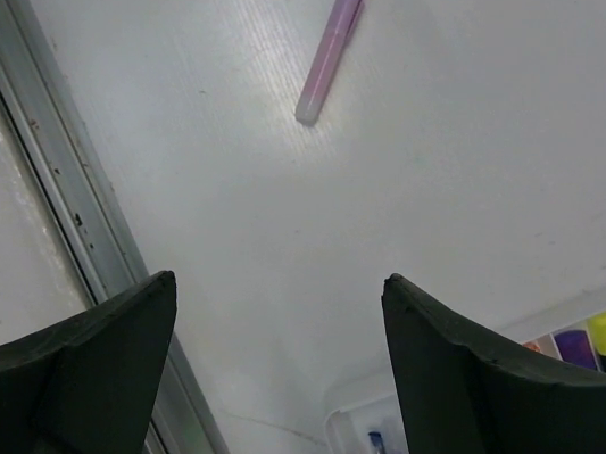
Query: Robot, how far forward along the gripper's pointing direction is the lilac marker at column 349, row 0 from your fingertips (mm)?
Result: 289
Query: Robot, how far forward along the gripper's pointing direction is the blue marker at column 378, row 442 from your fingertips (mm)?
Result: 24
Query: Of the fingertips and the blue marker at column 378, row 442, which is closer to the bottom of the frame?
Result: the blue marker at column 378, row 442
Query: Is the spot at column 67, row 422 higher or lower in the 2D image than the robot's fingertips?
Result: lower
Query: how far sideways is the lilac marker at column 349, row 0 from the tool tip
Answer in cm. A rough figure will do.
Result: right by 5
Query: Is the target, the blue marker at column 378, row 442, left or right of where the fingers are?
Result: right
